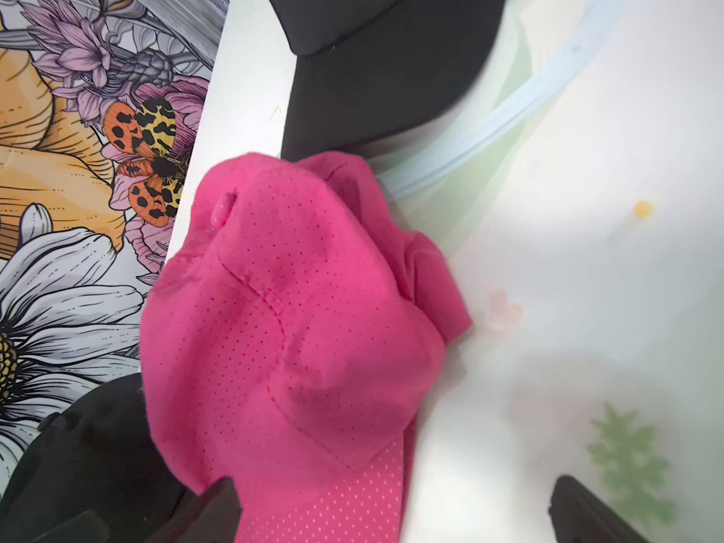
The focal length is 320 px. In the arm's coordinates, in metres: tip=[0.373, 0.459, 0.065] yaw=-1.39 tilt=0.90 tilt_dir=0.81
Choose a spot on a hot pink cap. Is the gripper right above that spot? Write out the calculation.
Hot pink cap: at (304, 315)
Where the gripper would land: (467, 457)
Offset right in the image ≈ -0.039 m
Offset up in the image ≈ 0.051 m
Image right, in the arm's axes = (cos(yaw), sin(yaw)) = (cos(-1.39), sin(-1.39)) = (0.180, -0.984)
Image up, in the arm's axes = (-sin(yaw), cos(yaw)) = (0.984, 0.180)
Move = offset right * image right + offset up * image up = -0.039 * (0.180, -0.984) + 0.051 * (0.984, 0.180) = (0.043, 0.048) m
Goal = tip + move = (0.373, 0.459) + (0.043, 0.048) = (0.416, 0.507) m
Distance to move = sqrt(0.043^2 + 0.048^2) = 0.064 m
Lined up (within 0.02 m)? 0.064 >= 0.02, so no
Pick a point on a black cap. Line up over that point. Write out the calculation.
Black cap: at (391, 59)
Where the gripper would land: (467, 457)
Offset right in the image ≈ -0.032 m
Offset up in the image ≈ 0.197 m
Image right, in the arm's axes = (cos(yaw), sin(yaw)) = (cos(-1.39), sin(-1.39)) = (0.180, -0.984)
Image up, in the arm's axes = (-sin(yaw), cos(yaw)) = (0.984, 0.180)
Move = offset right * image right + offset up * image up = -0.032 * (0.180, -0.984) + 0.197 * (0.984, 0.180) = (0.188, 0.067) m
Goal = tip + move = (0.373, 0.459) + (0.188, 0.067) = (0.561, 0.526) m
Distance to move = sqrt(0.188^2 + 0.067^2) = 0.200 m
Lined up before moving (within 0.02 m)? 0.200 >= 0.02, so no
